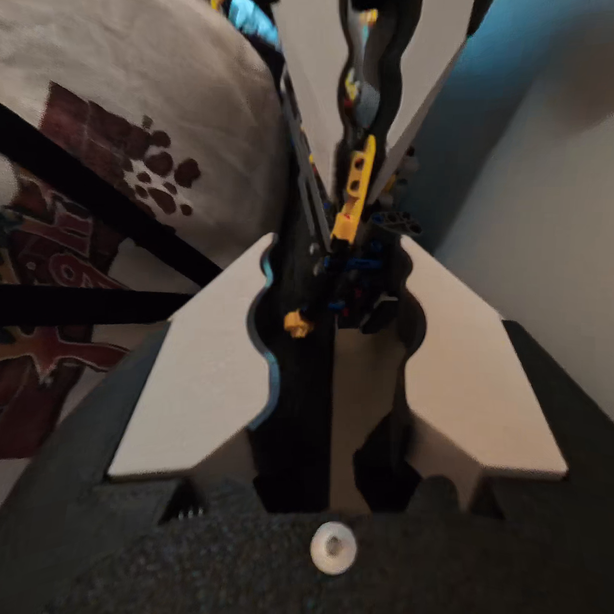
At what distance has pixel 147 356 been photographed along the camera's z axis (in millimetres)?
88

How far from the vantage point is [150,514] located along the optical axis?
62 millimetres

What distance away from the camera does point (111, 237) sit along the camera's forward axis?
180 millimetres

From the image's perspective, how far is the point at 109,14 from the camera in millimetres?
172

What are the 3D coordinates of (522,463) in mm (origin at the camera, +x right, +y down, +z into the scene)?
(35, 25, 62)

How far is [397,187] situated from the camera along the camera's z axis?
0.166m

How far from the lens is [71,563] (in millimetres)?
58

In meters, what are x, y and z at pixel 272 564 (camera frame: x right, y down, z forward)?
(-0.004, 0.031, 0.051)

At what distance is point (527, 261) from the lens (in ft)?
0.430

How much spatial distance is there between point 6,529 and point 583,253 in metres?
0.147

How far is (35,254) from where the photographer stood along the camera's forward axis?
6.37 inches

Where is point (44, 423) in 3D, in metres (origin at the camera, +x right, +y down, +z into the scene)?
(-0.102, 0.044, 0.168)

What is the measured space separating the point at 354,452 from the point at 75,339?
0.136 m

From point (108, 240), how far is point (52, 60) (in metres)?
0.076

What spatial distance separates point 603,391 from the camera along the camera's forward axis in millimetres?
103

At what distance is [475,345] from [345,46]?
0.327 ft

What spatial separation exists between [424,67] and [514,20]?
8.1 centimetres

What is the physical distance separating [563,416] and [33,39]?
22.1 cm
